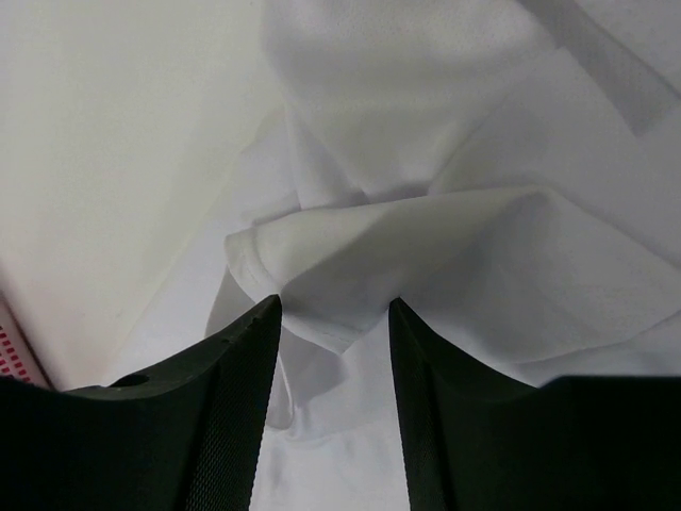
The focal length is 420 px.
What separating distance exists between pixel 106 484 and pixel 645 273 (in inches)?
4.94

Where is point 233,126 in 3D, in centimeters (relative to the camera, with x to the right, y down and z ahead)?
(-5.3, -5.7, 18.9)

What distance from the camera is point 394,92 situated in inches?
5.15

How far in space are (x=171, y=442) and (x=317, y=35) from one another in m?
0.129

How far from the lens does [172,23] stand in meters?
0.192

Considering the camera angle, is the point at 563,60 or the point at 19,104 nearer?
the point at 563,60

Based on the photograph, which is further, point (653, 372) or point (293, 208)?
point (293, 208)

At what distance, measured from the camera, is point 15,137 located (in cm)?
35.0

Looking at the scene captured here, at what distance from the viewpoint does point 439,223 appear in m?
0.126

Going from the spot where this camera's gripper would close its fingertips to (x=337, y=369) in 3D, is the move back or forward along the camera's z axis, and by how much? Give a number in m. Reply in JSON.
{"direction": "forward", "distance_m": 0.038}

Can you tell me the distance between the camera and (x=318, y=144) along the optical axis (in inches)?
5.96

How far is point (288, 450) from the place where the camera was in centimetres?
24.4

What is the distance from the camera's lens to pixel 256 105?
177mm

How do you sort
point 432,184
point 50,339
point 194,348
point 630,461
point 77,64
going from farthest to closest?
point 50,339
point 77,64
point 432,184
point 194,348
point 630,461

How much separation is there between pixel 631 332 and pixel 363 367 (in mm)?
102

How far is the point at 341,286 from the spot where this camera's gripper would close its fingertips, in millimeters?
9

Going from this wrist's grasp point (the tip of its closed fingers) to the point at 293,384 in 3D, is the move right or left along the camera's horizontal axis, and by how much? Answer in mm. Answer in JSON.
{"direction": "left", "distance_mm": 21}

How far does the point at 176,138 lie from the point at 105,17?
0.078 metres

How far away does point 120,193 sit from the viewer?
270mm

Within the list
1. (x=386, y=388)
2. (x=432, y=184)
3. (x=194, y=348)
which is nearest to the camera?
(x=194, y=348)

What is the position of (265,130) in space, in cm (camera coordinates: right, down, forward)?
(-3.6, -5.2, 17.9)

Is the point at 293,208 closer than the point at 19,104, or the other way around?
the point at 293,208

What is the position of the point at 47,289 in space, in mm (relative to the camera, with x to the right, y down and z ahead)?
(-310, 38, 423)

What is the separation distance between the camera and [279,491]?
267mm

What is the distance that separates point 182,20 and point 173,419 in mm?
188

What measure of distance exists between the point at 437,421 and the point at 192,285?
21.3cm

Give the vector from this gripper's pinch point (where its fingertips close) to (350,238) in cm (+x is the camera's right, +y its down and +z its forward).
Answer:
(0.6, -2.3, -1.4)
